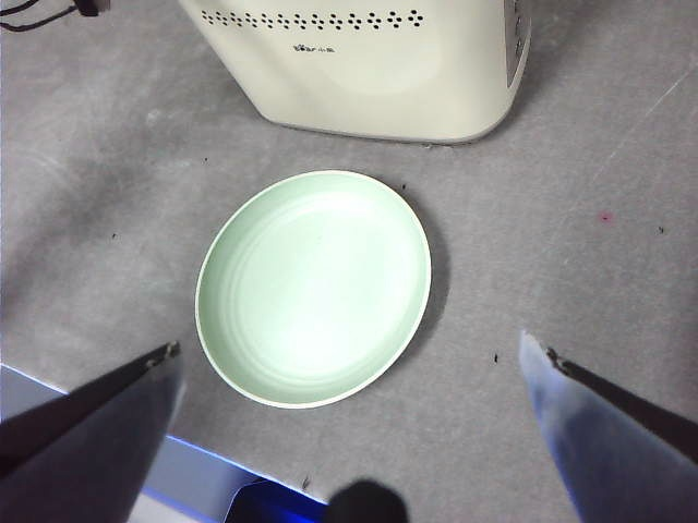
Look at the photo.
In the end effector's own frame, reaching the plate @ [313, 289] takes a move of 0.036 m left, 0.099 m down and 0.258 m forward.
